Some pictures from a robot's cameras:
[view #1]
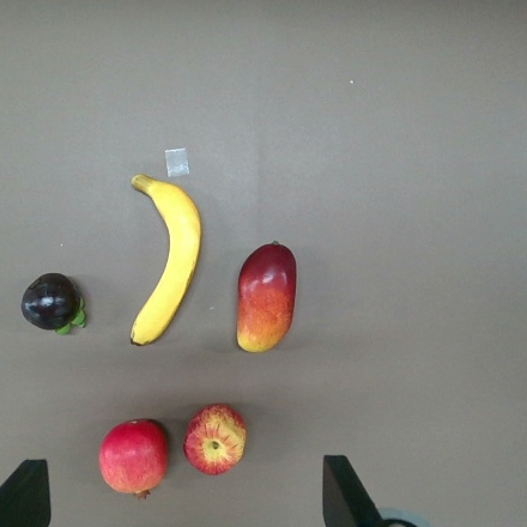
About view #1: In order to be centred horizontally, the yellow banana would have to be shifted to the right.
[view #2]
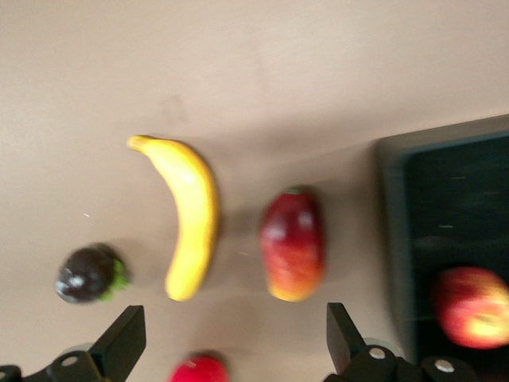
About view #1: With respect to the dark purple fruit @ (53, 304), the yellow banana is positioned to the right in the frame.
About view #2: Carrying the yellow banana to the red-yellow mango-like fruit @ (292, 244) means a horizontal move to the right in the frame.
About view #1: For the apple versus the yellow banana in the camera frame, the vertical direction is down.
